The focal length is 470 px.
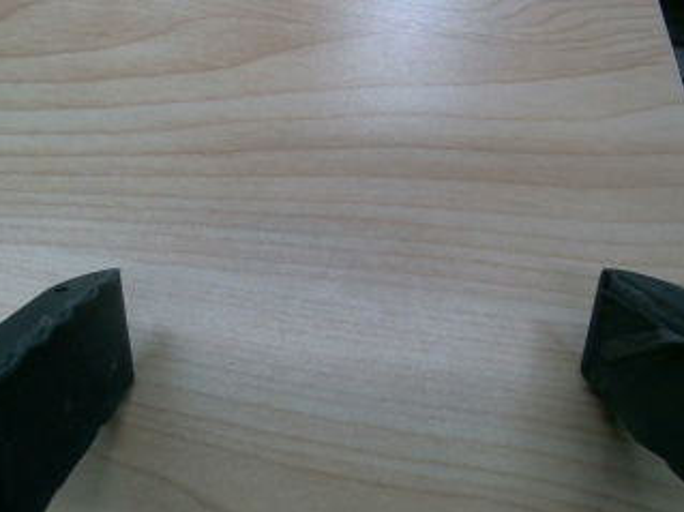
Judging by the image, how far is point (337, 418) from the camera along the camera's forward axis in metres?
0.092

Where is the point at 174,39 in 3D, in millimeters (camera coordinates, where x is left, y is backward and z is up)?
(51, -138, 66)

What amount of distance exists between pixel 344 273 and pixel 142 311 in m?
0.045

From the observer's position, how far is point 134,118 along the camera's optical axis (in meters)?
0.123

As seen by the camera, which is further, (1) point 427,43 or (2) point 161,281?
(1) point 427,43

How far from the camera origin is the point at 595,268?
10.9cm

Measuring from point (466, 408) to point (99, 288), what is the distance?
0.072 metres

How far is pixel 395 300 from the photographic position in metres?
0.104

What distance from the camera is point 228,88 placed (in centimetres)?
13.0

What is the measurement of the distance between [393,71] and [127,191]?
8.1 cm

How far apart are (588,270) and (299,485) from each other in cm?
7.9

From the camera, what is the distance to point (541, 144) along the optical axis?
0.411 ft

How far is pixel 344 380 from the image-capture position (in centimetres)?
9.5

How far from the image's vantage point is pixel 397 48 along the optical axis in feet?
0.458

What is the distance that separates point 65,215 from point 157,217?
0.023 m

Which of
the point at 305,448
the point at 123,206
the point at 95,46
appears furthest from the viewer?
the point at 95,46

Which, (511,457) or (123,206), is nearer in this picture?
(511,457)

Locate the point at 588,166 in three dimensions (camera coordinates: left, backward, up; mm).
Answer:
(-63, -122, 23)

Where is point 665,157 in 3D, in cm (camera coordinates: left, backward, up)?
(-8.4, -12.5, 2.6)

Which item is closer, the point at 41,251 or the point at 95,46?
the point at 41,251

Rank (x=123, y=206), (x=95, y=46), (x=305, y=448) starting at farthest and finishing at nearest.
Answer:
1. (x=95, y=46)
2. (x=123, y=206)
3. (x=305, y=448)

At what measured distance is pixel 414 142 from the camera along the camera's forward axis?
0.124 metres

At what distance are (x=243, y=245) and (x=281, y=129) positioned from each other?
0.117ft
